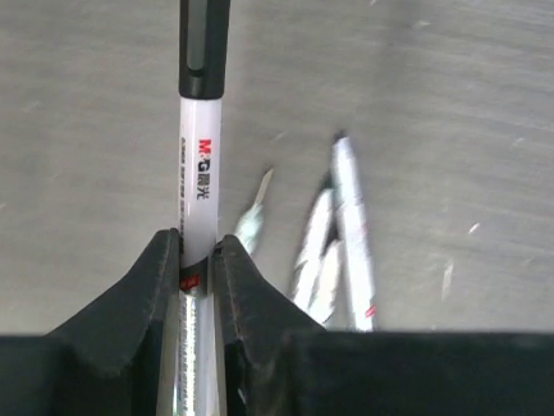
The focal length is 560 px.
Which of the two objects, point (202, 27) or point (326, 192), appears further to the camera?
point (326, 192)

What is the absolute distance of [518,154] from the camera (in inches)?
9.74

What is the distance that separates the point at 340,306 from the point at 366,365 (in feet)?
0.739

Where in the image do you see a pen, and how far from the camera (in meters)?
[197,165], 0.133 meters

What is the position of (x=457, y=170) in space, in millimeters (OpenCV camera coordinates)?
(76, -16, 249)

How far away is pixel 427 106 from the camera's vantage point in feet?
0.802

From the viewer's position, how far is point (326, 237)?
25.1 cm

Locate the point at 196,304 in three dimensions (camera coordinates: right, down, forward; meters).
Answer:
(-0.021, 0.025, 0.145)

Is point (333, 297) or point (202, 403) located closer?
point (202, 403)

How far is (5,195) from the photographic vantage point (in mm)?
252

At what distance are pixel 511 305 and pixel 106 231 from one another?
0.184 meters

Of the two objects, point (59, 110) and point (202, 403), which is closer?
point (202, 403)

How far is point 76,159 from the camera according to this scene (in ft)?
0.816

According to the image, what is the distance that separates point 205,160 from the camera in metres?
0.132

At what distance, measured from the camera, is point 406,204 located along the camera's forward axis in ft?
0.824

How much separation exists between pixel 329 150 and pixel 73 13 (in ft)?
0.431

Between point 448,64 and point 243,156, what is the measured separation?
9.5 cm

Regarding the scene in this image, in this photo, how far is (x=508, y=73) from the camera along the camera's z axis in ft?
0.794
